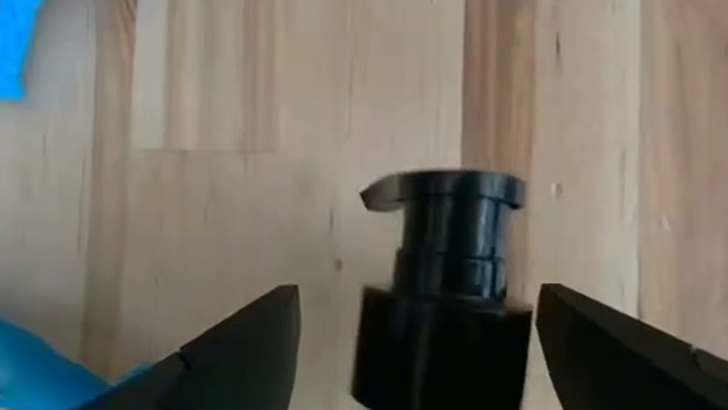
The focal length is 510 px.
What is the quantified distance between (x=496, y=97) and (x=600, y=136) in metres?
0.03

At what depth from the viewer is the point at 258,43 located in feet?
0.45

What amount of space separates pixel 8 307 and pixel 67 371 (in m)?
0.03

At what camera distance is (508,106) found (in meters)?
0.13

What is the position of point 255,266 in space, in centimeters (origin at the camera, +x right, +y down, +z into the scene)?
(-2.8, 1.6, 13.2)

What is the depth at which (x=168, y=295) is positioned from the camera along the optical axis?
0.13m

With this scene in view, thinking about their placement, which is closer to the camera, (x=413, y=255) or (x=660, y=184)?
(x=413, y=255)

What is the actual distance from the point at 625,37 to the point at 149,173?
12.7cm

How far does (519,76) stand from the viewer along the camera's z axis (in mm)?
128

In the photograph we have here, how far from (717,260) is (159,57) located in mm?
151

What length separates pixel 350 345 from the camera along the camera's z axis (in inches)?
5.06

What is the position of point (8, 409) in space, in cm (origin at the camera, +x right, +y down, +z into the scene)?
(-8.3, 4.8, 11.9)

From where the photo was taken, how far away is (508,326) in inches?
3.35

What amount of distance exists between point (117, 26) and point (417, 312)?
0.12 metres

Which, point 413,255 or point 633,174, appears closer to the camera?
point 413,255

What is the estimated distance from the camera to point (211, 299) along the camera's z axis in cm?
13.3

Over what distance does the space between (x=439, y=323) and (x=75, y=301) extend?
0.10 metres

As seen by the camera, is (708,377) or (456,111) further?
(456,111)

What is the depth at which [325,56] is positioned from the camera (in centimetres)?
13.4

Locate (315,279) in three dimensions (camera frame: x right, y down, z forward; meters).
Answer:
(-0.012, 0.019, 0.130)

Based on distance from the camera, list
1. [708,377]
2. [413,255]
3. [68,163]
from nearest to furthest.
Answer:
[708,377], [413,255], [68,163]

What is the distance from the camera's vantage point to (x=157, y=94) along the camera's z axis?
13.9 cm

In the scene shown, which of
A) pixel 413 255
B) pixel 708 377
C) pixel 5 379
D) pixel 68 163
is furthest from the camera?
pixel 68 163
